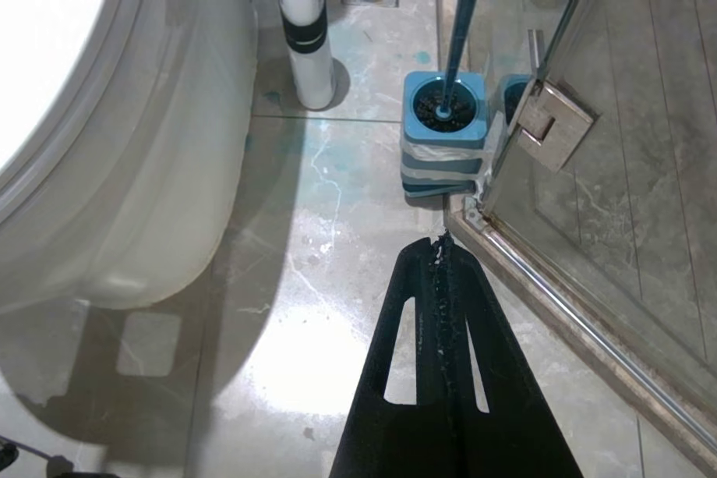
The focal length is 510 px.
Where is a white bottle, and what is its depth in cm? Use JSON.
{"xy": [306, 69], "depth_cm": 69.4}
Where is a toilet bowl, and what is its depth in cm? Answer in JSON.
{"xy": [67, 102], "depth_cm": 23.7}
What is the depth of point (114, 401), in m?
0.649
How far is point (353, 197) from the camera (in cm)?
73.5
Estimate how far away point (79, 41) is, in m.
0.240
